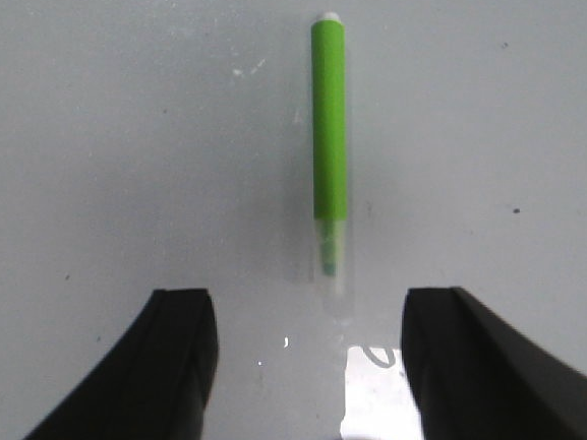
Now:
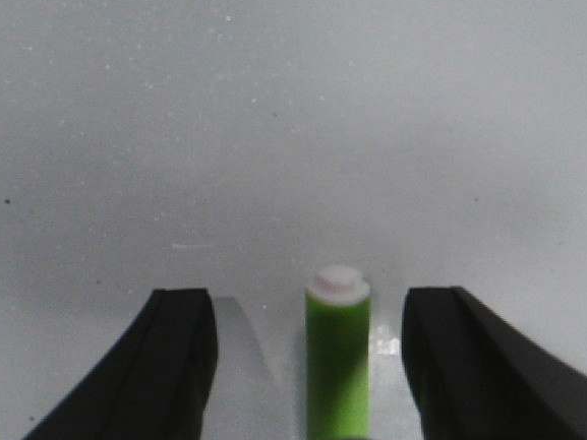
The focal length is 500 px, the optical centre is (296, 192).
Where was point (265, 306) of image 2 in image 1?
[289, 50]
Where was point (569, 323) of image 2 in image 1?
[446, 57]
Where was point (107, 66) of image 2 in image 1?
out of view
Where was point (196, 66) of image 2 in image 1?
out of view
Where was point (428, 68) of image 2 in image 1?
out of view
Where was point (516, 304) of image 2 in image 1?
[418, 47]
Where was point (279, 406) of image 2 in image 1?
[296, 105]
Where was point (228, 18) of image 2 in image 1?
out of view
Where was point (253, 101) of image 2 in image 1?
out of view
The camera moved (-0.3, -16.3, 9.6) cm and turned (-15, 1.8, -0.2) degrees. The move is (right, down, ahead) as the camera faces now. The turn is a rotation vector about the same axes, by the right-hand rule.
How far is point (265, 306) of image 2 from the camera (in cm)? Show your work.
Match in image 1: (289, 50)
Lens distortion: small
With the camera's turn undone = (289, 50) rotated by (15, -1.8, 0.2) degrees = (272, -107)
Disparity in y = -107 - 306 = -413 px
Pixels from centre = -107 - 192 = -299 px
Depth = (focal length × move down - pixels from centre × move ahead) / disparity = (500 × (-16.3) - (-299) × 9.6) / (-413) = (-8150 - (-2870.4)) / (-413) = -5279.6 / (-413) = 12.8 cm
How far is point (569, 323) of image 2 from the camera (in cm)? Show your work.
Match in image 1: (446, 57)
Lens distortion: small
With the camera's turn undone = (446, 57) rotated by (15, -1.8, 0.2) degrees = (446, -95)
Disparity in y = -95 - 323 = -418 px
Pixels from centre = -95 - 192 = -287 px
Depth = (focal length × move down - pixels from centre × move ahead) / disparity = (500 × (-16.3) - (-287) × 9.6) / (-418) = (-8150 - (-2755.2)) / (-418) = -5394.8 / (-418) = 12.9 cm
